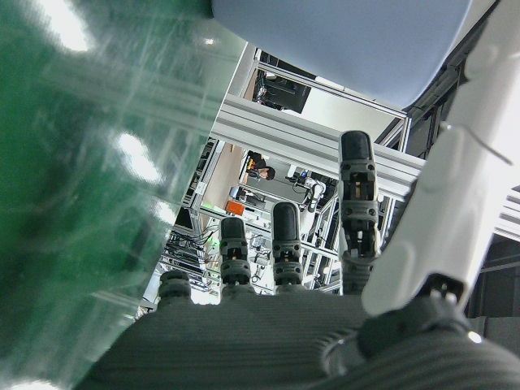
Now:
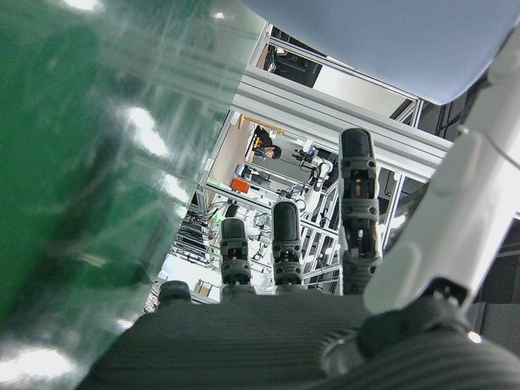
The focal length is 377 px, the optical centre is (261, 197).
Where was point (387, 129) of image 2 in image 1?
hidden
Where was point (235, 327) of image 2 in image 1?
on the gripper
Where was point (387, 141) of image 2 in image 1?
hidden
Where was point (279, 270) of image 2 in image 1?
on the gripper
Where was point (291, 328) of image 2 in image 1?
on the gripper
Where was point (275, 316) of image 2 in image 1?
on the gripper
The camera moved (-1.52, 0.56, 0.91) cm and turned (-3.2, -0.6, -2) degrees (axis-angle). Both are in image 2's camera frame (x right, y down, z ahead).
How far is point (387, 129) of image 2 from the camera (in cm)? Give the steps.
In image 1: hidden, so can't triangulate
Depth by eye ≈ 52.0 cm
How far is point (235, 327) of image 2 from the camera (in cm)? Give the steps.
In image 1: it moves with the camera, so can't triangulate
Depth by eye ≈ 9.4 cm
